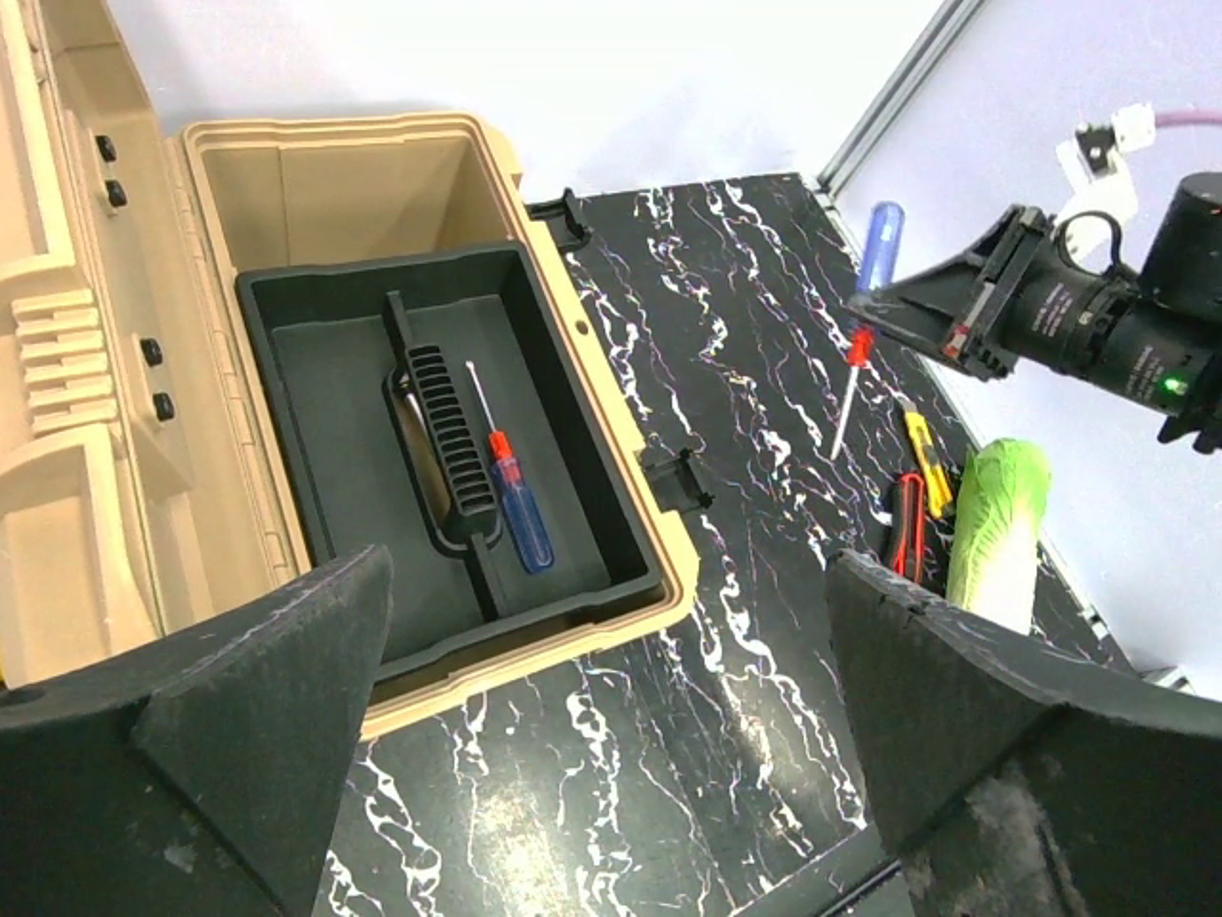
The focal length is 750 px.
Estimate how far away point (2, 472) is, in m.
0.182
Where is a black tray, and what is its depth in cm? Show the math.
Pixel: (329, 362)
Edges: (290, 484), (586, 401)
Apparent size = √((586 − 290)² + (484 − 401)²) = 307 px
True size ≈ 19.9 cm
Distance from the camera = focal length × true size ÷ apparent size = 750 × 19.9 ÷ 307 = 48.6 cm
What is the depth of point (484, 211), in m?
0.616
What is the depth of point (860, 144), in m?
0.972
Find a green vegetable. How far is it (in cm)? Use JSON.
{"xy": [1007, 478], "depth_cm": 76.5}
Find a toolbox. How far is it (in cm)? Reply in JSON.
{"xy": [231, 295], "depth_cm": 47.6}
